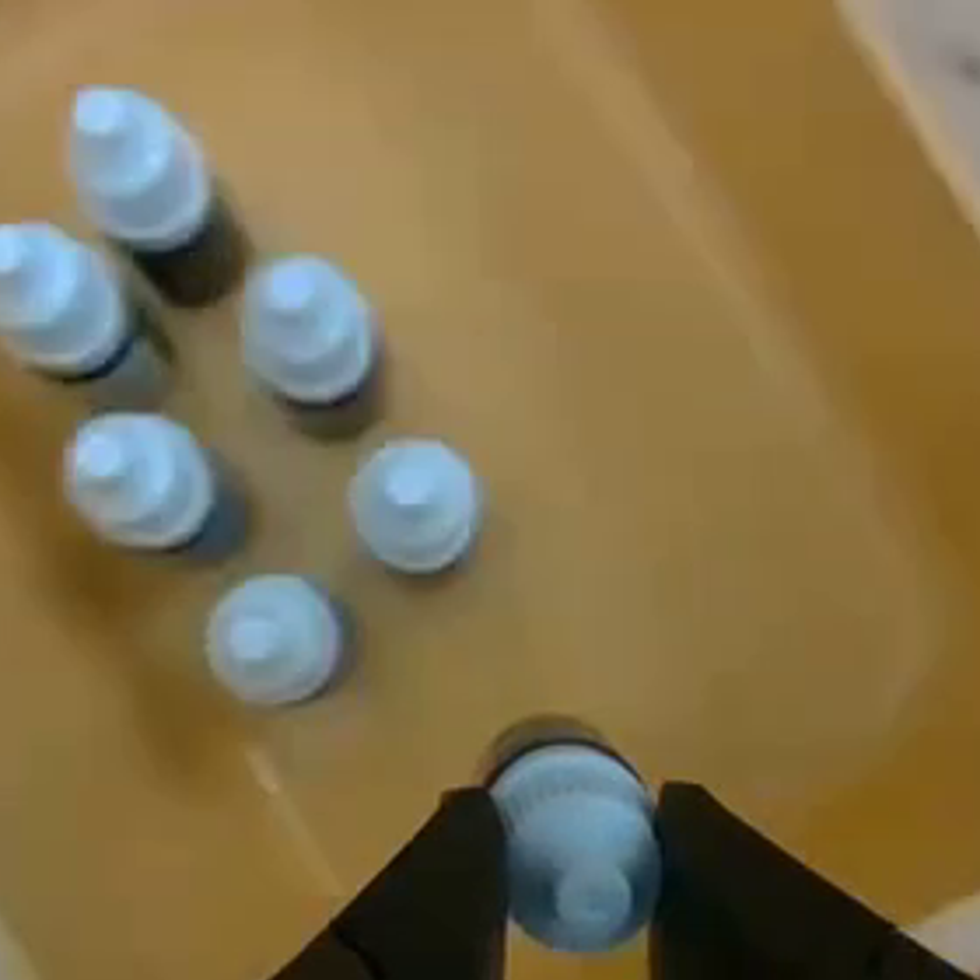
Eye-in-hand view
The small bottle at x=155, y=204 less wide than 42 mm?
Yep
How long is the small bottle at x=155, y=204? No need to be exact.
38 mm
